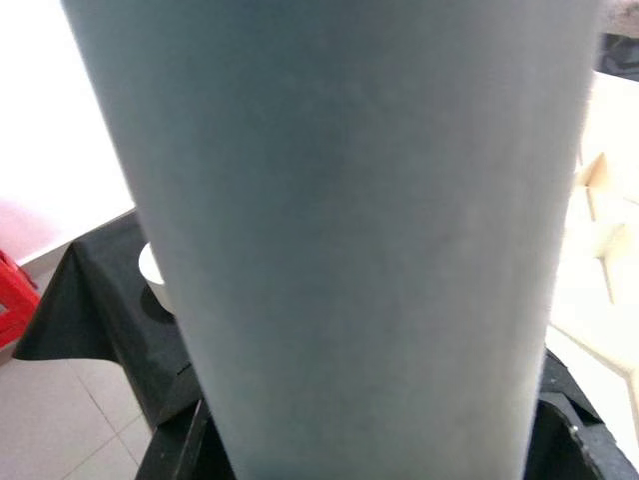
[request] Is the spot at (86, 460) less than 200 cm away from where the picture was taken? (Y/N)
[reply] Y.
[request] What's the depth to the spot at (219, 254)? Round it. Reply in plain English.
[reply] The depth at the spot at (219, 254) is 6 cm.
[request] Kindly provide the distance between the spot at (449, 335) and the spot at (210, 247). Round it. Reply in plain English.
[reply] As the crow flies, the spot at (449, 335) to the spot at (210, 247) is 4 cm.
